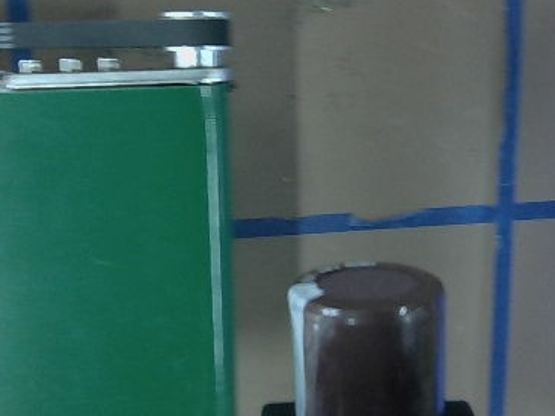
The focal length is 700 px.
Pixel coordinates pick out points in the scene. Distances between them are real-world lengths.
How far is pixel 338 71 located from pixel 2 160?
15.8 cm

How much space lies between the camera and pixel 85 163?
0.269m

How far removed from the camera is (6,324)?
0.280 m

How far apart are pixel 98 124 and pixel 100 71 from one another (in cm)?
2.0

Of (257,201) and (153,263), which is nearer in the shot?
(153,263)

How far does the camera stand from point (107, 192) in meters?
0.272

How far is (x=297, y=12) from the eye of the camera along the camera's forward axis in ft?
1.079

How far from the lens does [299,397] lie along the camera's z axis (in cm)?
14.8

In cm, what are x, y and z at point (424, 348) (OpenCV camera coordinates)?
(2.9, 2.8, 13.9)

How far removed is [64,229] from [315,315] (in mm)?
162

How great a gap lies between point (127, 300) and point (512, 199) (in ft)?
0.665

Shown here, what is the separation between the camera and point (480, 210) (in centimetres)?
36.0

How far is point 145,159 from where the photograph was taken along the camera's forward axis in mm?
271

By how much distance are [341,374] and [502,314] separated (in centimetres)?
26.2

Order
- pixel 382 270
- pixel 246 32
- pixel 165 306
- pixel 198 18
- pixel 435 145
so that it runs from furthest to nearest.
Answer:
pixel 435 145 > pixel 246 32 > pixel 165 306 > pixel 198 18 > pixel 382 270

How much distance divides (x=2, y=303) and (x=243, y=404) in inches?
5.61

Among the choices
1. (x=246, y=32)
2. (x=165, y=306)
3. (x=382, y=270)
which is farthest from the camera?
(x=246, y=32)

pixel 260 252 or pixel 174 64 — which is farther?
pixel 260 252

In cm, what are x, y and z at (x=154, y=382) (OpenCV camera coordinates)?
(-5.0, 7.1, 29.1)

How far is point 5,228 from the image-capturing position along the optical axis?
0.892 feet

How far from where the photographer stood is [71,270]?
10.94 inches

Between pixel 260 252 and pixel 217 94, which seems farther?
pixel 260 252

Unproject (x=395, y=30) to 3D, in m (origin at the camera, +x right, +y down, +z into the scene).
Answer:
(0.058, -0.087, 0.335)
